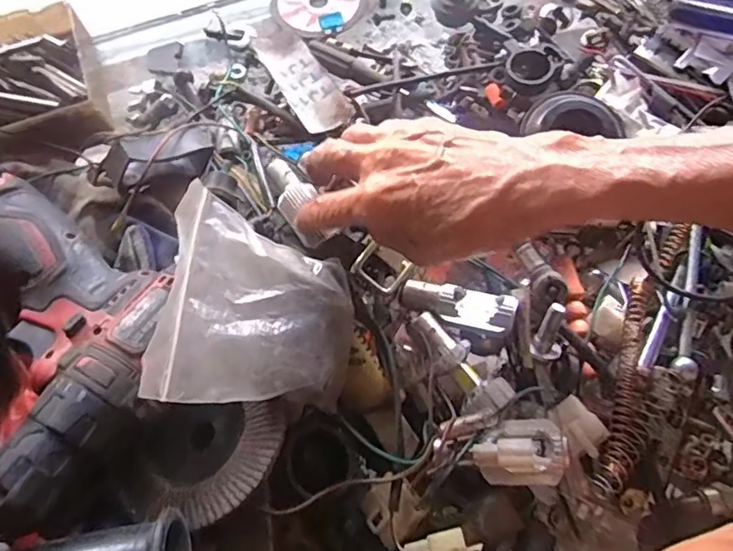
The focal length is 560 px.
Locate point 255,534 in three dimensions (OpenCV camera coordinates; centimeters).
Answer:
(-5.9, 13.8, 29.9)

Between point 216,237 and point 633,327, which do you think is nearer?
point 216,237

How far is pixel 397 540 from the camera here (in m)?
0.30

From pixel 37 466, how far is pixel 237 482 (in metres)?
0.09

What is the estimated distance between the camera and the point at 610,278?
35.9 centimetres

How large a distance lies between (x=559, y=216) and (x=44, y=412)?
0.26 metres

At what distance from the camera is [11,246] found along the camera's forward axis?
302mm

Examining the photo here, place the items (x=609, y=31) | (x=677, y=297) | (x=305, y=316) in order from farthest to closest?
(x=609, y=31)
(x=677, y=297)
(x=305, y=316)

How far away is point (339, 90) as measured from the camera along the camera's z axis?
401 mm

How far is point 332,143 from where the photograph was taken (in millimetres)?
324

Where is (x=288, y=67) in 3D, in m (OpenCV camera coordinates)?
(-0.058, -0.156, 0.423)

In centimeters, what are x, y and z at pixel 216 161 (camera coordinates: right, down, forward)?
(-10.5, -8.0, 39.4)

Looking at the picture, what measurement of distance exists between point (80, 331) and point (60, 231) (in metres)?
0.07

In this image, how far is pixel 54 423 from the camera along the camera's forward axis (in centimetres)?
25.1

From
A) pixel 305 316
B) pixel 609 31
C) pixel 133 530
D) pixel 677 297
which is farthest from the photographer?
pixel 609 31

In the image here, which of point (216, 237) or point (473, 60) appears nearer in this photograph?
point (216, 237)

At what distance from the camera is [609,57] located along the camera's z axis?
0.43m

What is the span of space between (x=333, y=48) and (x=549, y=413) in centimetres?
30.3

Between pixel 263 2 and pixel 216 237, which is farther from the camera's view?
pixel 263 2

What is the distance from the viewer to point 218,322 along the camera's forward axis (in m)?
0.26

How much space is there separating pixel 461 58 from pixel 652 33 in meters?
0.14

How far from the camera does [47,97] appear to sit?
399 millimetres

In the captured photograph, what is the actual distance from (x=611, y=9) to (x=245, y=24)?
0.29m
